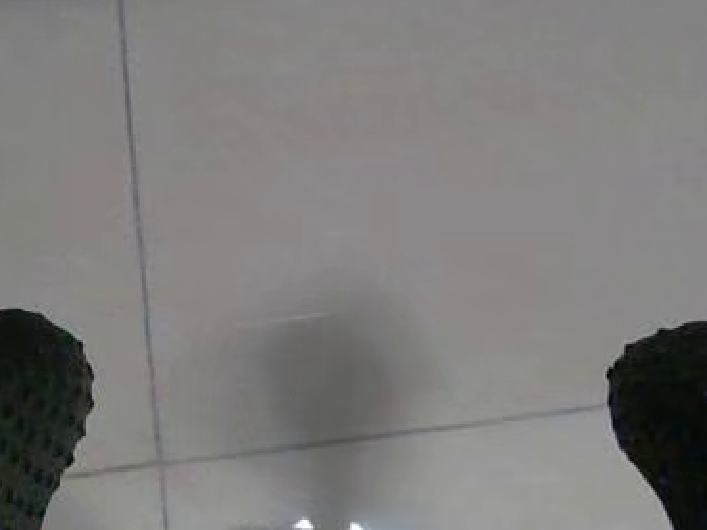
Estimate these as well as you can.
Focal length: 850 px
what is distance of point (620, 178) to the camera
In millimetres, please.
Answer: 670 millimetres
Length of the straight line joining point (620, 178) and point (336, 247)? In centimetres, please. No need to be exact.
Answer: 23 centimetres
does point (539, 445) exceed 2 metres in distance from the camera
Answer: no
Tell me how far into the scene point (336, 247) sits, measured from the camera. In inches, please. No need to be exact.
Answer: 25 inches
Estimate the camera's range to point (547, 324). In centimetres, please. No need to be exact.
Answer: 64 centimetres
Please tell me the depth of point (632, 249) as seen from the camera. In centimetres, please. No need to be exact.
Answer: 66 centimetres
